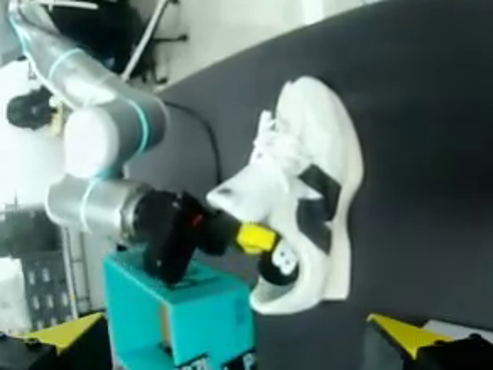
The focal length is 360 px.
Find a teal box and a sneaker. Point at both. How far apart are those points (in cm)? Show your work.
Teal box: pixel (183, 337), depth ≈ 51.3 cm
Sneaker: pixel (296, 186), depth ≈ 40.1 cm
Difference in the image plane ≈ 27.7 cm
Depth difference = 51.3 - 40.1 = 11.2 cm
Total distance = √(difference in the image plane² + depth difference²) = √(27.7² + 11.2²) = 29.9 cm
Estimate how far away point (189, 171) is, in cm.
74.6
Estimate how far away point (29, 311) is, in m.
2.452
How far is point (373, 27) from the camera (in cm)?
37.6
